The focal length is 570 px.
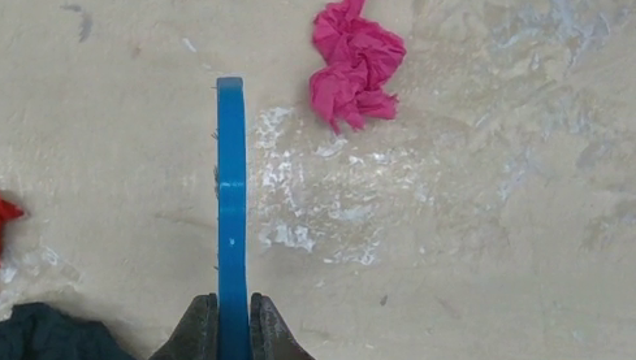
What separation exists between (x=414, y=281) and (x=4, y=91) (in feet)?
0.760

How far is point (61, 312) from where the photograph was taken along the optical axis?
255 millimetres

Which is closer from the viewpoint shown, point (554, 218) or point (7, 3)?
point (7, 3)

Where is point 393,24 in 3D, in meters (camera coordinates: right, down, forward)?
(0.038, -0.080, 0.312)

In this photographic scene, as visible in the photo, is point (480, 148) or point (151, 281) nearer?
point (151, 281)

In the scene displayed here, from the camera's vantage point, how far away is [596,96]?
332 millimetres

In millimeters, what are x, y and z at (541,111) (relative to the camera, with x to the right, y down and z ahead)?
(118, -35, 325)

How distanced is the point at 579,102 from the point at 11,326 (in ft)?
1.044

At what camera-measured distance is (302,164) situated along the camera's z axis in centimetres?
29.7

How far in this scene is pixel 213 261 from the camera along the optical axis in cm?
28.4

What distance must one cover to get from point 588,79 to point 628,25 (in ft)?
0.123

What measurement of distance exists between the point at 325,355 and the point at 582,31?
22.1cm

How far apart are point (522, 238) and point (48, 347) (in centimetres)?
25.2

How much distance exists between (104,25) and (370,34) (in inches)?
5.22

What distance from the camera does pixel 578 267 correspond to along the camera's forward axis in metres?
0.323

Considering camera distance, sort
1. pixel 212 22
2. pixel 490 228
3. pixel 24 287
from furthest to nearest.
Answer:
pixel 490 228 → pixel 212 22 → pixel 24 287

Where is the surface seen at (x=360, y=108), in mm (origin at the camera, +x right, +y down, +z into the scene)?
(20, -35, 290)

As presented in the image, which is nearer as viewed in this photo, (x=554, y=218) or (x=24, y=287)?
(x=24, y=287)

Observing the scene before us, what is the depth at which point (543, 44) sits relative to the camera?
1.075 feet

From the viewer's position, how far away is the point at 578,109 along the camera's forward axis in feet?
1.079

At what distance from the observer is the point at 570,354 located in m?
0.318

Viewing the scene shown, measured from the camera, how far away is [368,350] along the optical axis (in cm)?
29.6

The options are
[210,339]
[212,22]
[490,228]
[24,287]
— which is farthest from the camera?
[490,228]
